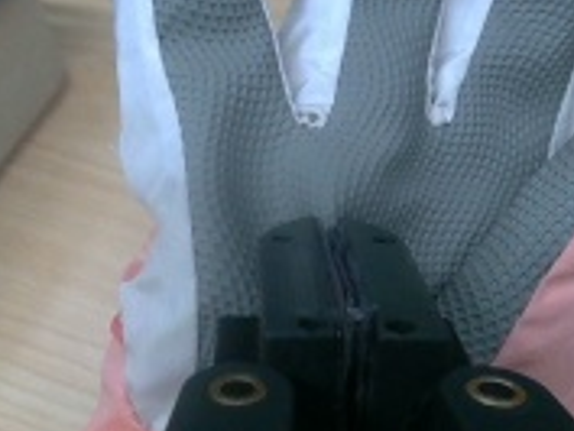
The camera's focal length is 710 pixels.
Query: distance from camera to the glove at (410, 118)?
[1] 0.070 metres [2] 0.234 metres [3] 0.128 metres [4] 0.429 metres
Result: [3] 0.128 metres
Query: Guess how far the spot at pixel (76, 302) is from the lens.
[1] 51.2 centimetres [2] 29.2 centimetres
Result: [2] 29.2 centimetres
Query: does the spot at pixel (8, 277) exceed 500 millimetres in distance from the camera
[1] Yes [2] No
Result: [2] No
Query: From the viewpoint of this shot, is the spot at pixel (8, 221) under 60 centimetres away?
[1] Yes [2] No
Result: [1] Yes
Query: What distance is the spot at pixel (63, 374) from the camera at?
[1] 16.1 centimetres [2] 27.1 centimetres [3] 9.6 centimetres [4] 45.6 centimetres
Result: [2] 27.1 centimetres
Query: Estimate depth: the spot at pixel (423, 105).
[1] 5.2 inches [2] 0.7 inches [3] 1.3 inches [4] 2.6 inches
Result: [1] 5.2 inches
